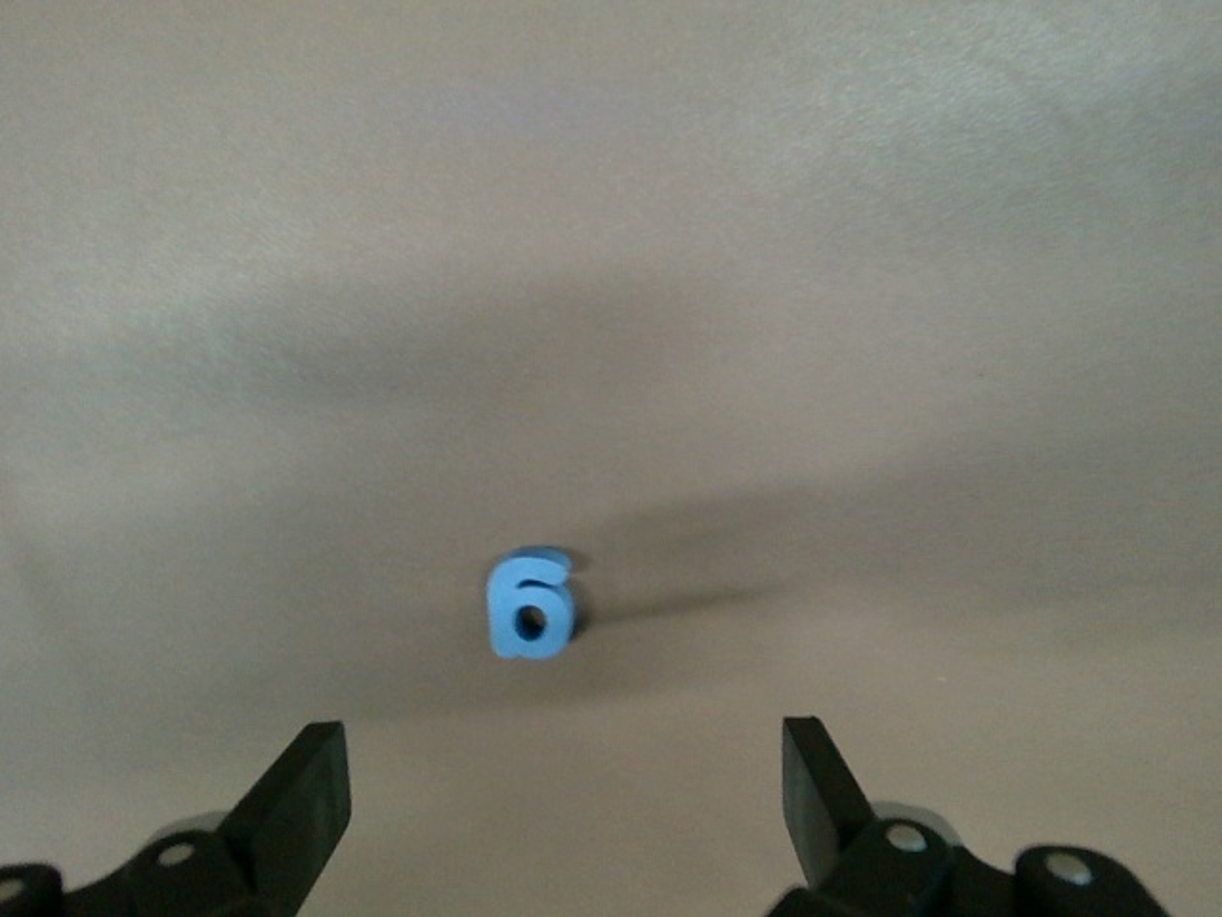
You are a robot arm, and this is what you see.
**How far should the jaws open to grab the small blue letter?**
2.5 centimeters

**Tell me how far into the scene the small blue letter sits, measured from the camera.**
22.1 centimeters

